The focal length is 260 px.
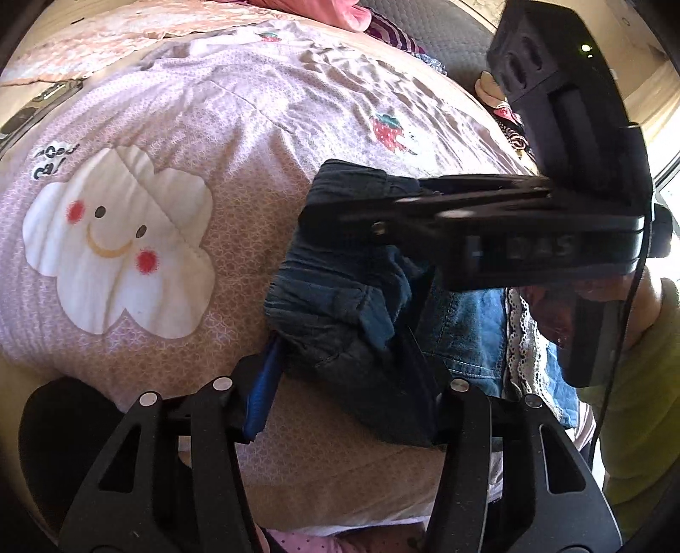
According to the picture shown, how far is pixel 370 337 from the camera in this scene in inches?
3.56

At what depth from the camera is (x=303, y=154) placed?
0.173 m

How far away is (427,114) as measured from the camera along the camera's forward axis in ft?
1.160

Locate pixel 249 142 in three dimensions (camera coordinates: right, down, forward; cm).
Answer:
(-6.2, -8.8, 15.7)

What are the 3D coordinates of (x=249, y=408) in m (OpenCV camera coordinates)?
(-0.027, 0.041, 0.067)

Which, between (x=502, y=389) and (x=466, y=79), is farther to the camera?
(x=466, y=79)

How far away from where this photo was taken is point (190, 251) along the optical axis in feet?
0.378

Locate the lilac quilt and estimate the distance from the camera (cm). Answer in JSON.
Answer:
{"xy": [238, 141], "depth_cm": 15.3}

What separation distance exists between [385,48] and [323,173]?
1.228 m

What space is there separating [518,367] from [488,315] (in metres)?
0.054

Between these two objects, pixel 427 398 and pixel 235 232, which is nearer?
pixel 427 398

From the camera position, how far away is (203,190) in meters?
0.128

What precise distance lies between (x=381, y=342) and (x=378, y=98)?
29.5 centimetres

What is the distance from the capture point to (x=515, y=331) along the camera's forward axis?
16.9 cm

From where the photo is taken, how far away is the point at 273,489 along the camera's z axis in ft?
0.308

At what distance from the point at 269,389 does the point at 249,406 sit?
0.015 meters

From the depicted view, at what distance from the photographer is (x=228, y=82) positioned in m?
0.183

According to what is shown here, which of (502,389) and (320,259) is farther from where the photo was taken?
(502,389)
